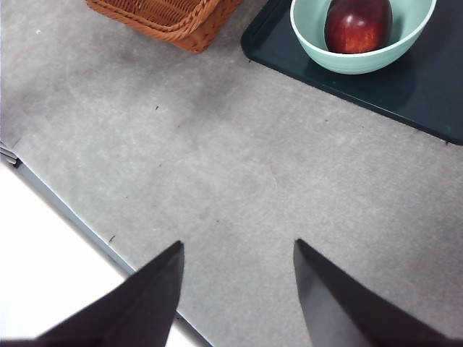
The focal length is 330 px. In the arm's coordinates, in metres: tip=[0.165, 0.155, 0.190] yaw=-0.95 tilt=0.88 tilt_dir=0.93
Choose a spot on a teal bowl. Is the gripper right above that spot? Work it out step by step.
Teal bowl: pixel (412, 14)
Spot straight below the gripper: (308, 294)
Gap right in the image ≈ 0.119 m
Gap up in the image ≈ 0.226 m
Image right, in the arm's axes = (cos(yaw), sin(yaw)) = (cos(-0.95), sin(-0.95)) = (0.582, -0.813)
Image up, in the arm's axes = (-sin(yaw), cos(yaw)) = (0.813, 0.582)
Move = gap right * image right + gap up * image up = 0.119 * (0.582, -0.813) + 0.226 * (0.813, 0.582) = (0.253, 0.035) m
Goal = tip + move = (0.165, 0.155) + (0.253, 0.035) = (0.418, 0.190) m
Length of the move = sqrt(0.253^2 + 0.035^2) = 0.255 m
Lined up (within 0.02 m)? 0.255 >= 0.02, so no
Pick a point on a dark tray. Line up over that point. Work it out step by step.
Dark tray: pixel (417, 90)
Spot straight below the gripper: (308, 294)
Gap right in the image ≈ 0.114 m
Gap up in the image ≈ 0.172 m
Image right, in the arm's axes = (cos(yaw), sin(yaw)) = (cos(-0.95), sin(-0.95)) = (0.582, -0.813)
Image up, in the arm's axes = (-sin(yaw), cos(yaw)) = (0.813, 0.582)
Move = gap right * image right + gap up * image up = 0.114 * (0.582, -0.813) + 0.172 * (0.813, 0.582) = (0.206, 0.007) m
Goal = tip + move = (0.165, 0.155) + (0.206, 0.007) = (0.371, 0.162) m
Length of the move = sqrt(0.206^2 + 0.007^2) = 0.206 m
Lined up before moving (within 0.02 m)? 0.206 >= 0.02, so no
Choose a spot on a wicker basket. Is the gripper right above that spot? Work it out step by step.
Wicker basket: pixel (187, 23)
Spot straight below the gripper: (308, 294)
Gap right in the image ≈ -0.089 m
Gap up in the image ≈ 0.258 m
Image right, in the arm's axes = (cos(yaw), sin(yaw)) = (cos(-0.95), sin(-0.95)) = (0.582, -0.813)
Image up, in the arm's axes = (-sin(yaw), cos(yaw)) = (0.813, 0.582)
Move = gap right * image right + gap up * image up = -0.089 * (0.582, -0.813) + 0.258 * (0.813, 0.582) = (0.158, 0.223) m
Goal = tip + move = (0.165, 0.155) + (0.158, 0.223) = (0.323, 0.378) m
Length of the move = sqrt(0.158^2 + 0.223^2) = 0.273 m
Lined up (within 0.02 m)? 0.273 >= 0.02, so no
